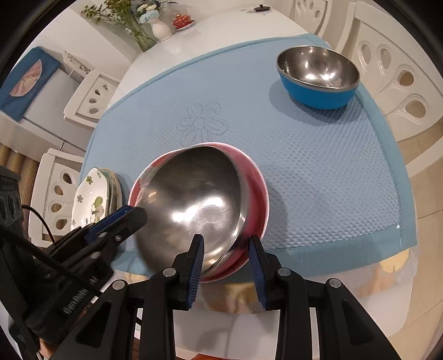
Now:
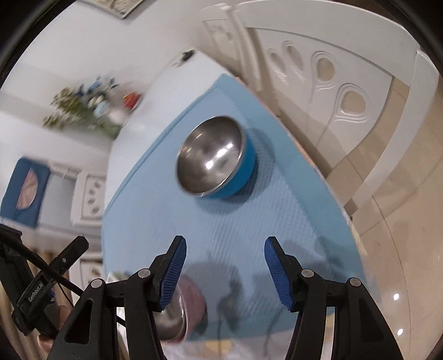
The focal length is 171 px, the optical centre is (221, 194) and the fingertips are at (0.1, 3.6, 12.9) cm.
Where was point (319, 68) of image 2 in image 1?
[401, 75]
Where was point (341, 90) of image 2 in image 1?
[411, 97]
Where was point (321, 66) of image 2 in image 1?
[403, 74]
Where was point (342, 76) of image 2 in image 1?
[417, 89]
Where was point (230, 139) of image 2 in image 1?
[335, 72]
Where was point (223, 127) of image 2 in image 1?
[335, 59]
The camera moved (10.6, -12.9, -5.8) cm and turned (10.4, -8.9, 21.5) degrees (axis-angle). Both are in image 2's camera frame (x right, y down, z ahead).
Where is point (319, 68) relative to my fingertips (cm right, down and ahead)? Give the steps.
Match in image 1: (401, 75)
Lens distortion: too large to triangulate
Depth by eye ≈ 16.6 cm
Right of the camera ≈ 14.3 cm
Down from the camera ≈ -18.3 cm
From the fingertips = (right, down, depth) - fingertips = (14.3, -18.3, 16.6) - (0.1, 3.6, 12.9) = (14.2, -21.9, 3.7) cm
If I closed now, would that point be between the fingertips? no
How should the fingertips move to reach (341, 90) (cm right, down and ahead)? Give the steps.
Match in image 1: (411, 97)
Lens distortion: too large to triangulate
Depth by eye ≈ 15.8 cm
Right of the camera ≈ 16.5 cm
Down from the camera ≈ -14.3 cm
From the fingertips = (right, down, depth) - fingertips = (16.5, -14.3, 15.8) - (0.1, 3.6, 12.9) = (16.4, -17.9, 2.9) cm
If I closed now, would that point be between the fingertips? no
